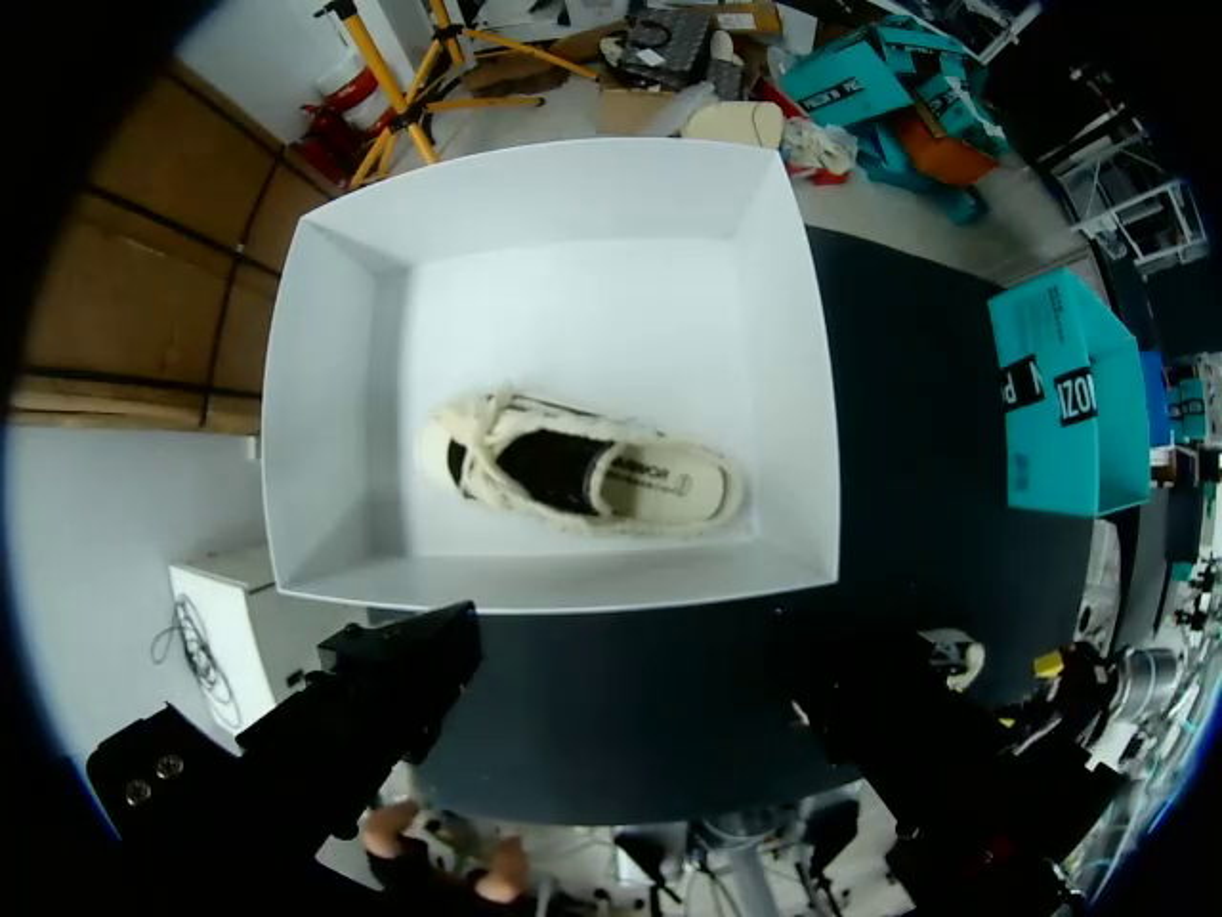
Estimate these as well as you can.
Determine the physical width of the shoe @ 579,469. Approximately 3.2 inches
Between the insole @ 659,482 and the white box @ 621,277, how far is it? Approximately 7.5 inches
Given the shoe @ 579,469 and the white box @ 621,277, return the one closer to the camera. The shoe
